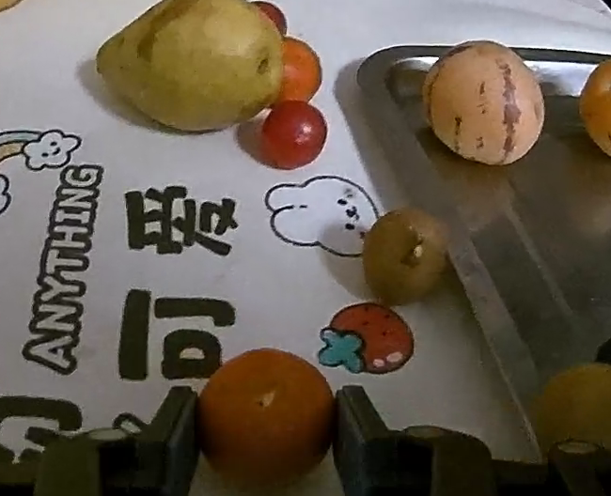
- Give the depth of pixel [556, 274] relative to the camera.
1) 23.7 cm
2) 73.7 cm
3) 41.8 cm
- 1
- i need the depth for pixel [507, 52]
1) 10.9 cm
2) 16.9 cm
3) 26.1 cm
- 3
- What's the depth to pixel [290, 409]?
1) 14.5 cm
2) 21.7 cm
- 1
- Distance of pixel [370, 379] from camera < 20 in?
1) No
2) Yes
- 2
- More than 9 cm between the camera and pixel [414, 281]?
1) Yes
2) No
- 1
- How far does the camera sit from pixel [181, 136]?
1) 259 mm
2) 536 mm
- 1
